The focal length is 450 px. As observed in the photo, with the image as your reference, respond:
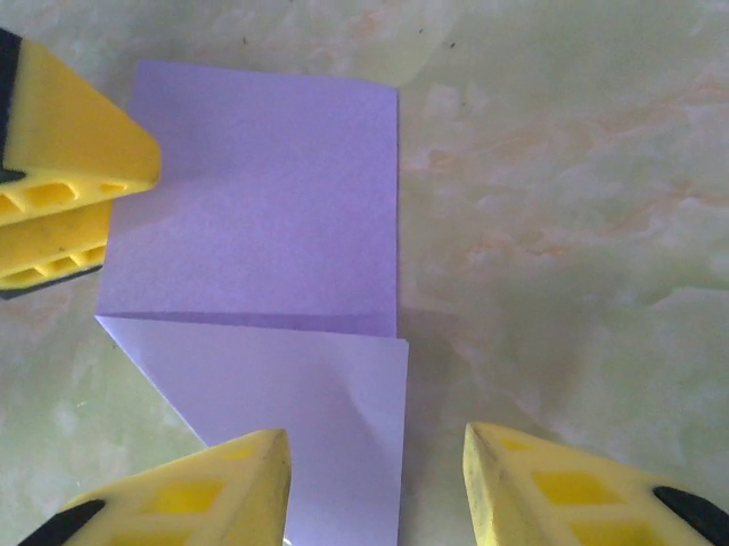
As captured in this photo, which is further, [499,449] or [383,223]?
[383,223]

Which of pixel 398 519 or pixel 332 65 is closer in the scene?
pixel 398 519

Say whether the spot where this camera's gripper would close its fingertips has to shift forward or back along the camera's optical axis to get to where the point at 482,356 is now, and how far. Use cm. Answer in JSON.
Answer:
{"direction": "forward", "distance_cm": 5.5}

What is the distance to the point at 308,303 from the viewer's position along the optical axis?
156 millimetres

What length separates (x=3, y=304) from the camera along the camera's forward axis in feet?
0.781

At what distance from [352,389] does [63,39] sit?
0.294 metres

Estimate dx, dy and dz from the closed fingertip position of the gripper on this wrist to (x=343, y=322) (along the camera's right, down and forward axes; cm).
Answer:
(-1.0, -1.9, 6.4)

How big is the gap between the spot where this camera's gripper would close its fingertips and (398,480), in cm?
6.2

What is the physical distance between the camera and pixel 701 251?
0.133 meters

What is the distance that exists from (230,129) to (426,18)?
95mm

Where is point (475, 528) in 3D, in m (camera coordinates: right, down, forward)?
(0.021, 0.050, 0.087)

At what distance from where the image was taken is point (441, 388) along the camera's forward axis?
0.491 feet

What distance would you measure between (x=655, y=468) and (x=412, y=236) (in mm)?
104

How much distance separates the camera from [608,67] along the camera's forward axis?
6.11 inches

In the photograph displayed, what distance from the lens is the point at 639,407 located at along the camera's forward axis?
0.129 m

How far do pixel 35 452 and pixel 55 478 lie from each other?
1.8cm

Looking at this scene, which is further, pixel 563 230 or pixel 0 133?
pixel 563 230

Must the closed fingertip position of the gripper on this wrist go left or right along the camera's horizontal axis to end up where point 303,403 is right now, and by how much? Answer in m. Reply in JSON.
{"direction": "left", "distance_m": 0.023}

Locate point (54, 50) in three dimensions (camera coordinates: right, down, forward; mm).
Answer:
(-199, -142, 278)

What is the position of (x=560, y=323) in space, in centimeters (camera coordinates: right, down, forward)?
(6.2, 1.6, 14.1)

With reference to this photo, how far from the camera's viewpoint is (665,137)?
5.65 inches

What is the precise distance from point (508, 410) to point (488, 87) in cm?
11.9

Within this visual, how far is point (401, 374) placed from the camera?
150mm

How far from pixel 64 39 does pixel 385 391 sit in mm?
301

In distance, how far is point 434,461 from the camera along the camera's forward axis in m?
0.145

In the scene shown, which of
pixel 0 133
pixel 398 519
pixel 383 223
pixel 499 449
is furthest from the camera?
pixel 383 223

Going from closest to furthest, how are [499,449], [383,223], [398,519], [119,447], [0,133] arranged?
[499,449], [0,133], [398,519], [383,223], [119,447]
